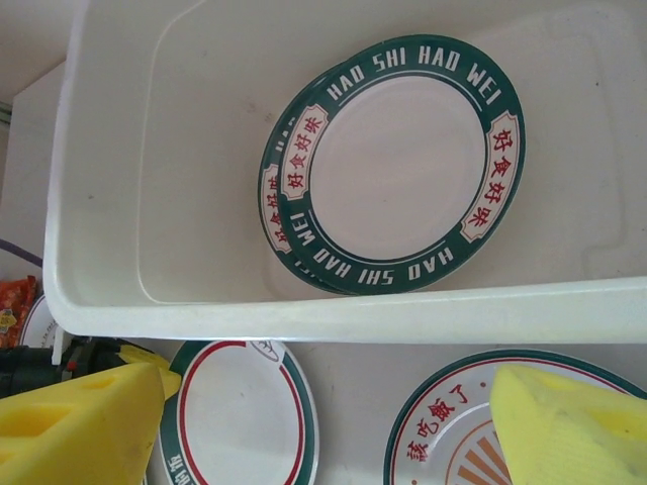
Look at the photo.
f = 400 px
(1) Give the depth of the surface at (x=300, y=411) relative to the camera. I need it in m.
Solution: 0.316m
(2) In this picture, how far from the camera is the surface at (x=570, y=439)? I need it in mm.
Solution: 66mm
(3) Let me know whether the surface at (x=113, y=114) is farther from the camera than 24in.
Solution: no
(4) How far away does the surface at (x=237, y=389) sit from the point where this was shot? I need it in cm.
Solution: 35.9cm
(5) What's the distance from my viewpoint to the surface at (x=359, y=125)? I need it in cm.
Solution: 31.2cm
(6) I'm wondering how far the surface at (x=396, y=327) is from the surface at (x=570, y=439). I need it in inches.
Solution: 2.0in
